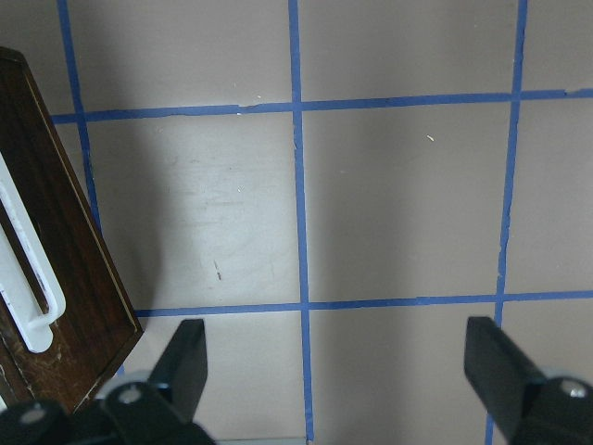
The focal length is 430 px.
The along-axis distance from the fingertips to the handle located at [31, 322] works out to 0.169m.
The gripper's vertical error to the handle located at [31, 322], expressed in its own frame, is 0.080m down.
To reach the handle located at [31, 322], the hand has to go left.
